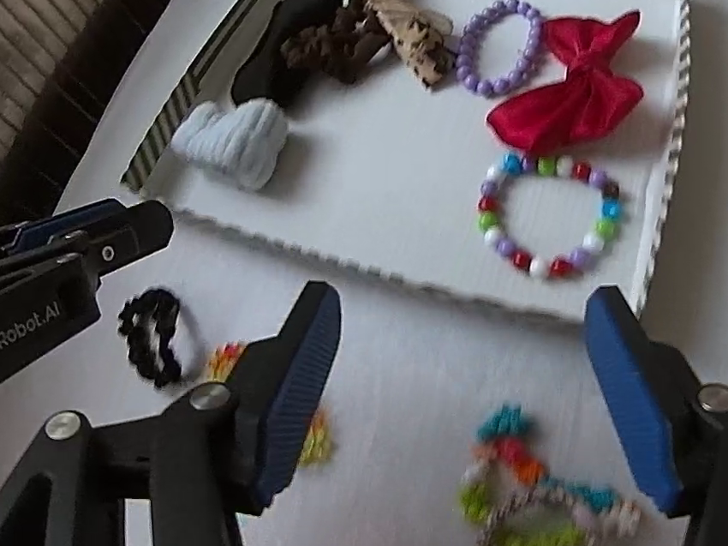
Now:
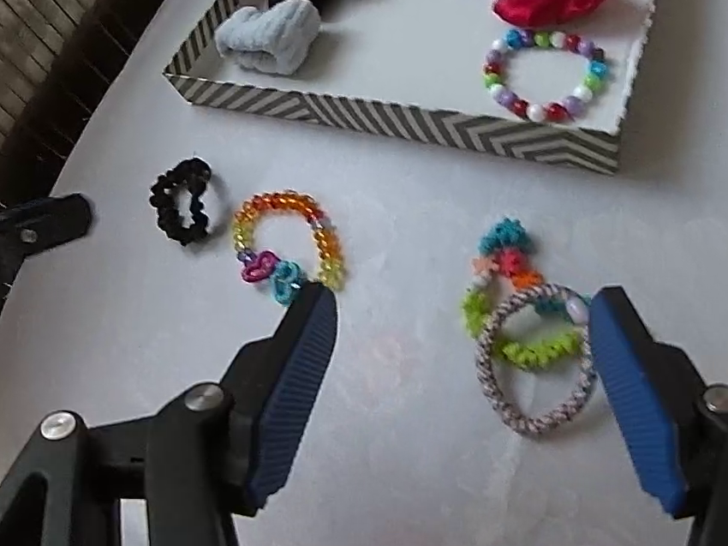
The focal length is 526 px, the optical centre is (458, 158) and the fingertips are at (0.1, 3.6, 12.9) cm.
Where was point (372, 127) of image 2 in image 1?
[351, 274]
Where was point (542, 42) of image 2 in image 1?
[545, 169]
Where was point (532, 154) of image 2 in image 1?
[536, 322]
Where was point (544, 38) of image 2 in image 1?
[548, 164]
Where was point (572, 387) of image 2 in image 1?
out of view
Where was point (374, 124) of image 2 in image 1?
[353, 273]
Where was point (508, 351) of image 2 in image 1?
out of view
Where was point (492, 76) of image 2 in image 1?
[487, 216]
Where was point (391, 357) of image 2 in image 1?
[385, 536]
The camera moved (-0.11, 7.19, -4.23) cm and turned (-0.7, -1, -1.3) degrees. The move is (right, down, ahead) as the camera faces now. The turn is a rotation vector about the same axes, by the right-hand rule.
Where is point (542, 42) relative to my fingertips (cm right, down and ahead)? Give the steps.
In image 1: (545, 169)
Lens distortion: small
Without the rotation = (545, 169) rotated by (0.7, 1, 1.3) degrees = (554, 165)
Disparity in y = 165 - 42 = 123 px
Pixels from centre = 165 - 158 = 7 px
Depth = (focal length * move down - pixels from centre * move ahead) / disparity = (526 * 7.19 - 7 * (-4.23)) / 123 = (3781.94 - (-29.61)) / 123 = 3811.55 / 123 = 31.0 cm
Right of the camera ≈ 5.1 cm
Down from the camera ≈ -7.0 cm
From the fingertips = (right, down, depth) - fingertips = (5.1, -7.0, 31.0) - (0.1, 3.6, 12.9) = (5.0, -10.6, 18.1) cm
Between the fingers? no
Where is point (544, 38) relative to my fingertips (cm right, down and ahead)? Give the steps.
In image 1: (548, 164)
Lens distortion: small
Without the rotation = (548, 164) rotated by (0.7, 1, 1.3) degrees = (557, 160)
Disparity in y = 160 - 38 = 122 px
Pixels from centre = 160 - 158 = 2 px
Depth = (focal length * move down - pixels from centre * move ahead) / disparity = (526 * 7.19 - 2 * (-4.23)) / 122 = (3781.94 - (-8.46)) / 122 = 3790.4 / 122 = 31.1 cm
Right of the camera ≈ 5.2 cm
Down from the camera ≈ -7.3 cm
From the fingertips = (right, down, depth) - fingertips = (5.2, -7.3, 31.1) - (0.1, 3.6, 12.9) = (5.1, -10.9, 18.2) cm
Between the fingers? no
